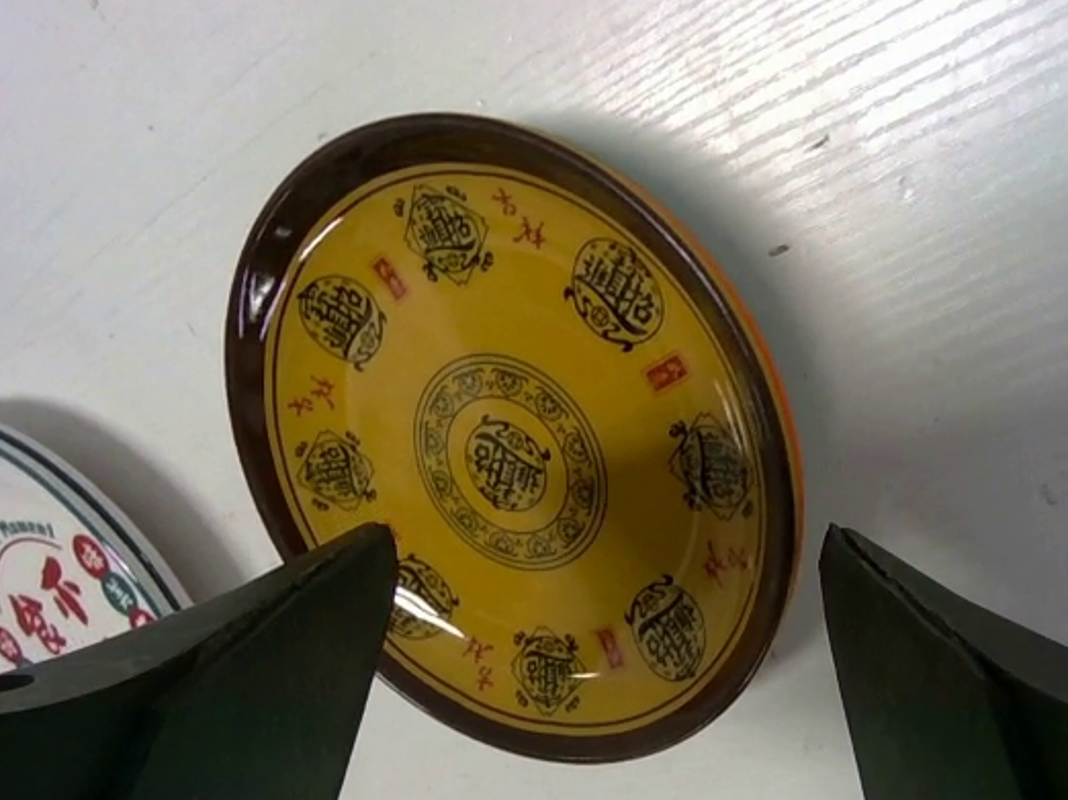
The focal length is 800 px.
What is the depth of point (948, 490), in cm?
16.8
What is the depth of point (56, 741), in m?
0.064
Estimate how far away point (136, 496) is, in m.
0.279
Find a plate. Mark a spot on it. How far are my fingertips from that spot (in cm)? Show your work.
Where the fingertips would meet: pixel (606, 547), depth ≈ 14.9 cm
Plate: pixel (492, 359), depth ≈ 18.2 cm
Forward = object depth - fingertip depth = 18.2 - 14.9 = 3.3 cm
Right of the fingertips ≈ -2.8 cm
Down from the fingertips ≈ -3.9 cm
Distance = √(forward² + right² + down²) = √(3.3² + (-2.8)² + (-3.9)²) = 5.8 cm
